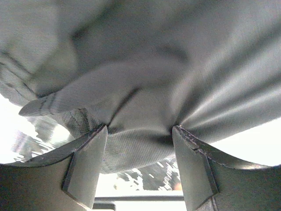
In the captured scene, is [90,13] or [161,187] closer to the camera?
[90,13]

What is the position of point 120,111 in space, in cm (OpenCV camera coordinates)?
(-1.7, 0.3, 13.7)

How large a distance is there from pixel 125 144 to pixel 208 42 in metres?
0.113

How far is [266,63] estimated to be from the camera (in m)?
0.112

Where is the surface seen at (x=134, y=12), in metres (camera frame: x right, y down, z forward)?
(-0.004, -0.050, 0.089)

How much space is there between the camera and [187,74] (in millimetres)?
116

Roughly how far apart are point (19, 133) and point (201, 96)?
0.534ft

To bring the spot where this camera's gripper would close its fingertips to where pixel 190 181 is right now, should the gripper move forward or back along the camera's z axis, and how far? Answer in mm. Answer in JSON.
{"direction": "back", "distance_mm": 49}

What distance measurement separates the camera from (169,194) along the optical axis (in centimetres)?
26.8

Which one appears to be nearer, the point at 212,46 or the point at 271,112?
the point at 212,46

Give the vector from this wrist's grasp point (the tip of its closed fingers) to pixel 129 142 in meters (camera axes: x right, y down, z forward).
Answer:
(-0.009, 0.014, 0.014)

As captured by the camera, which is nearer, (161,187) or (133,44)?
(133,44)

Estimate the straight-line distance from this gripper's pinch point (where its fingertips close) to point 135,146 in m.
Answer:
0.026

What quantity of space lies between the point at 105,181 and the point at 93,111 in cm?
13.6

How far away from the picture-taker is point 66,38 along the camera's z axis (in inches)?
3.93

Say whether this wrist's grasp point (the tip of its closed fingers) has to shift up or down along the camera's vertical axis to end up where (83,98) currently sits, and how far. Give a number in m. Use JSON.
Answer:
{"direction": "up", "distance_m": 0.026}

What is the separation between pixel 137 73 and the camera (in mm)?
115

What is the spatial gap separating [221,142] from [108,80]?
0.421ft

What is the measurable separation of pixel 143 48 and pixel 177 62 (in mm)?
24

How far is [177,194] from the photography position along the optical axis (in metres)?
0.268

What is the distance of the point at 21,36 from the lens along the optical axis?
0.097 meters

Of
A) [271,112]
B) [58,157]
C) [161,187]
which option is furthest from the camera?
[161,187]

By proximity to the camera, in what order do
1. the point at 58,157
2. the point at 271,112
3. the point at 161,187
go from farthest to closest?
the point at 161,187, the point at 271,112, the point at 58,157

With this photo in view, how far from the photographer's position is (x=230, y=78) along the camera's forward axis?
0.396 ft

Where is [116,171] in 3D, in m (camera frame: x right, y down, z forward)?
(-0.028, 0.073, 0.195)

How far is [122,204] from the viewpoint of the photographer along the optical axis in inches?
11.39

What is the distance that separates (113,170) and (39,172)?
0.152 metres
